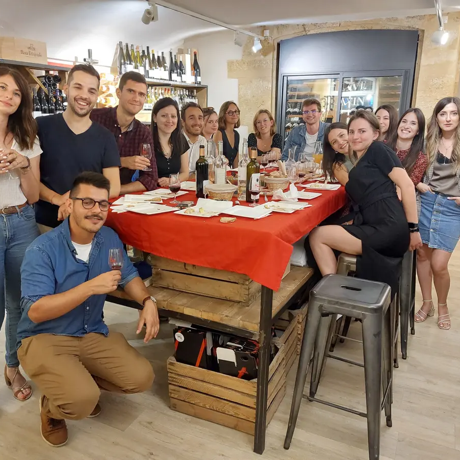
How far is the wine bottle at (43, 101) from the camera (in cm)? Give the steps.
Edge pixels: (40, 88), (45, 114)
Physical size ~ 24.5 cm
Apparent size = sqrt((45 - 40)**2 + (114 - 88)**2) = 26 px
Focal length ~ 440 px
Depth = focal length * physical size / apparent size = 440 * 24.5 / 26 = 414.6 cm
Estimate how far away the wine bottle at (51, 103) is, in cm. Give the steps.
Edge pixels: (49, 89), (52, 114)
Physical size ~ 22.4 cm
Apparent size = sqrt((52 - 49)**2 + (114 - 89)**2) = 25 px
Depth = focal length * physical size / apparent size = 440 * 22.4 / 25 = 394.2 cm
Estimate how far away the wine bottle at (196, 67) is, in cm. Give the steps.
Edge pixels: (193, 51), (199, 84)
Physical size ~ 44.3 cm
Apparent size = sqrt((199 - 193)**2 + (84 - 51)**2) = 34 px
Depth = focal length * physical size / apparent size = 440 * 44.3 / 34 = 573.3 cm
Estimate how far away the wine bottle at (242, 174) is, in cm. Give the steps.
Edge pixels: (245, 142), (239, 200)
Physical size ~ 33.0 cm
Apparent size = sqrt((245 - 239)**2 + (200 - 142)**2) = 58 px
Depth = focal length * physical size / apparent size = 440 * 33.0 / 58 = 250.3 cm
